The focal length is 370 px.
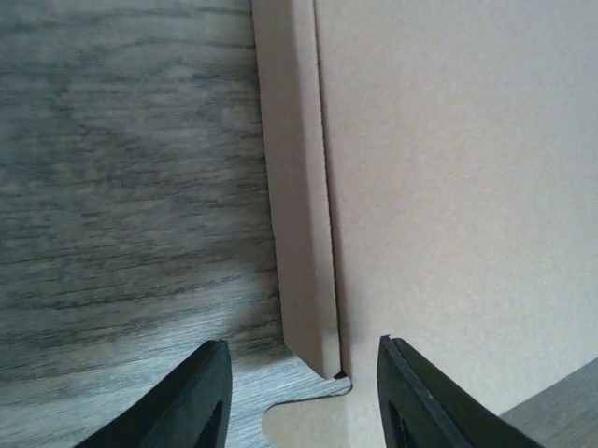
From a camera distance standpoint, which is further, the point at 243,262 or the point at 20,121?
the point at 243,262

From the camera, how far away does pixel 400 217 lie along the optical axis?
11.3 centimetres

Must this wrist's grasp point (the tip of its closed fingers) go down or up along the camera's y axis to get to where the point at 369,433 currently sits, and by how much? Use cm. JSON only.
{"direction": "down", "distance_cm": 3.0}

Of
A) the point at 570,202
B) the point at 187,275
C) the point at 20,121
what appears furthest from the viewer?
the point at 570,202

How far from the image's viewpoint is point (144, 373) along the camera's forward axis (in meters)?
0.115

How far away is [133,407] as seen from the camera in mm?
61

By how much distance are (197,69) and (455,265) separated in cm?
10.6

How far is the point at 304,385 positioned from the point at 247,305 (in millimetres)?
42

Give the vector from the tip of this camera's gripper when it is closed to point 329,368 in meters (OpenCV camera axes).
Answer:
(0.007, 0.007, 0.012)

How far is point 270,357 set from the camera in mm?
135

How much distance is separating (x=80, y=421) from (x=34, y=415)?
0.012 m

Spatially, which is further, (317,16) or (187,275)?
(187,275)

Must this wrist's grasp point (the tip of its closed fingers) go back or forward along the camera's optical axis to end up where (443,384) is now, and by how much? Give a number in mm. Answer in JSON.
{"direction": "back", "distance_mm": 28}

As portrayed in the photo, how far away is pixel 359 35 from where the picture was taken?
103mm

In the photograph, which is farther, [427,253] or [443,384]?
[427,253]

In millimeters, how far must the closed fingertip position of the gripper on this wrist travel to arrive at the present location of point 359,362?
22

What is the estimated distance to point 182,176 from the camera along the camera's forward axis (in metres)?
0.115

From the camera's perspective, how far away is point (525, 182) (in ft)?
0.465

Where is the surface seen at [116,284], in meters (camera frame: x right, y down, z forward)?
(-0.056, 0.017, 0.109)

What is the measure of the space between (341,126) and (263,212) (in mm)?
43

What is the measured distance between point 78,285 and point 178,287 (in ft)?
0.092

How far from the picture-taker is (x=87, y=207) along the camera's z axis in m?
0.103

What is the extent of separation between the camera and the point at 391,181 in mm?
111

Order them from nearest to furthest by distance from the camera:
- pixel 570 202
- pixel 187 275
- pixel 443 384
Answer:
pixel 443 384 < pixel 187 275 < pixel 570 202

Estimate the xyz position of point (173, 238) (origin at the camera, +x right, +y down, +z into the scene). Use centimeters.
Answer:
(-4.1, 0.4, 11.5)

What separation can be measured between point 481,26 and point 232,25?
0.086 metres

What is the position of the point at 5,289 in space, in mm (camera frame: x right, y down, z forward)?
(-79, 17, 96)
